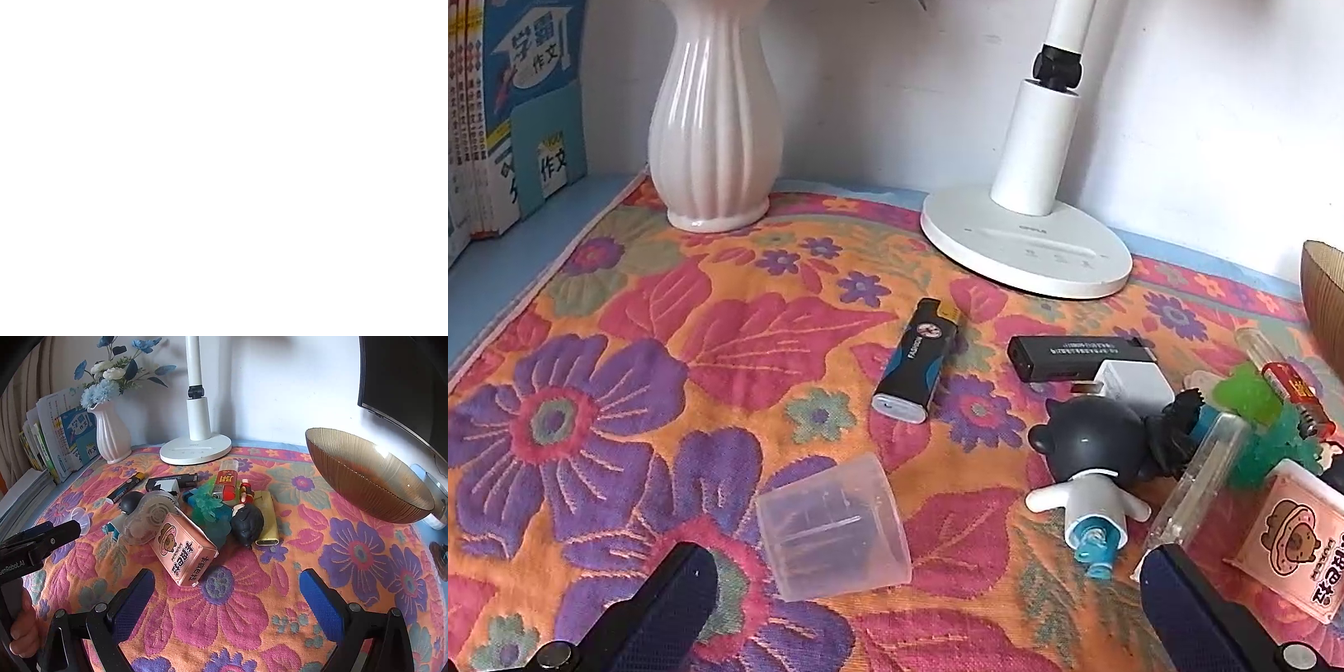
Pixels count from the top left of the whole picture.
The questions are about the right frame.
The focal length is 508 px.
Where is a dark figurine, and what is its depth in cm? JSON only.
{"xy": [1097, 452], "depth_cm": 17.2}
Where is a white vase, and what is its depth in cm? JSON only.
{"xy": [713, 122], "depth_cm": 24.8}
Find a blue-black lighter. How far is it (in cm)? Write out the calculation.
Pixel: (919, 361)
Opposite edges: (895, 350), (941, 372)
Apparent span = sqrt((941 - 895)**2 + (372 - 350)**2) = 51 px
Real span ~ 2.2 cm
Depth = focal length * real span / apparent span = 508 * 2.2 / 51 = 21.9 cm
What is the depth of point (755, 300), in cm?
24.2
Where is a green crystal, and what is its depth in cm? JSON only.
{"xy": [1262, 427], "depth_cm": 20.1}
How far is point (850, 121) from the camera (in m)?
0.39
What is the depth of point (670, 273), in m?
0.25
